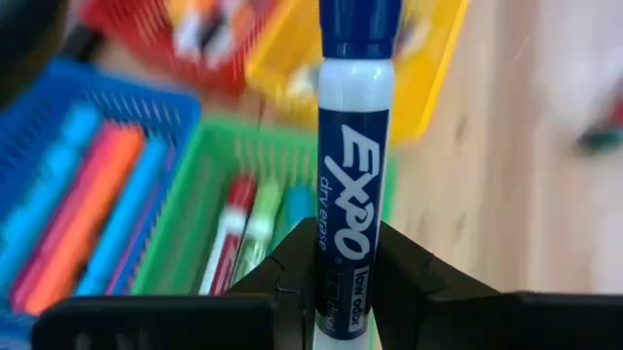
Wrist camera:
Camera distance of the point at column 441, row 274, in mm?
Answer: 67mm
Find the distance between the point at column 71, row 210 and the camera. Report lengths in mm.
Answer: 192mm
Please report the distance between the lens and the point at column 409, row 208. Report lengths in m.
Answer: 0.223m
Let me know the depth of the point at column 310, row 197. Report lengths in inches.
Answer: 8.1in
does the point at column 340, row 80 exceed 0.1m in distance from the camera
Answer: nope
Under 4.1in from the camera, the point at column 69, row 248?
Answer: nope
